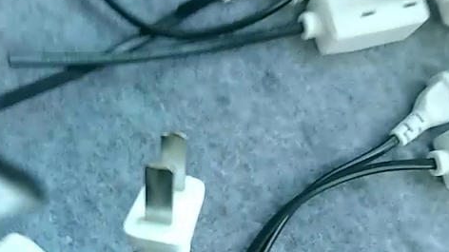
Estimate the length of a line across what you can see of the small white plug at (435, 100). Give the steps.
Physical size: about 2.0 cm
Endpoints: (428, 85), (446, 123)
Size in the image = sqrt((446 - 428)^2 + (123 - 85)^2) = 42 px
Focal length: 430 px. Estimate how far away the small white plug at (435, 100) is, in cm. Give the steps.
Distance = focal length * physical size / size in the image = 430 * 2.0 / 42 = 20.5 cm
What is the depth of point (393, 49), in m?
0.215
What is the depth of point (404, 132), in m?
0.200
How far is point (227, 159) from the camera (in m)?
0.194
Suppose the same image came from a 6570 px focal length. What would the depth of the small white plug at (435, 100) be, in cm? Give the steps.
Distance = focal length * physical size / size in the image = 6570 * 2.0 / 42 = 312.9 cm
